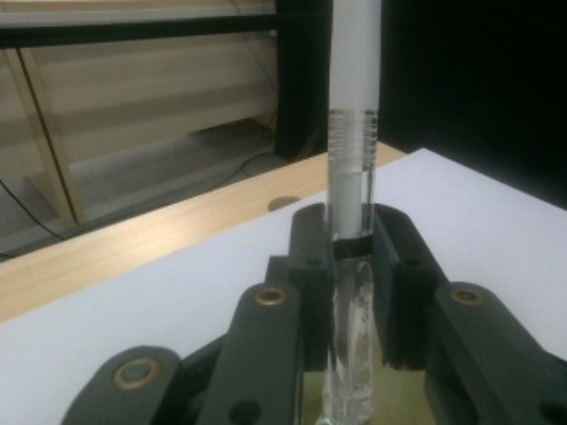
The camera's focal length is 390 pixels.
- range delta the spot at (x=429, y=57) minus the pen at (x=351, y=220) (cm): 62.2
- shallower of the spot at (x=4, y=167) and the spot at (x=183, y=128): spot at (x=4, y=167)
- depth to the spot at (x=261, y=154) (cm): 196.0
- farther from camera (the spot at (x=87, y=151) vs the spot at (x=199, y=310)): spot at (x=87, y=151)
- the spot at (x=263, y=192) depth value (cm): 49.4
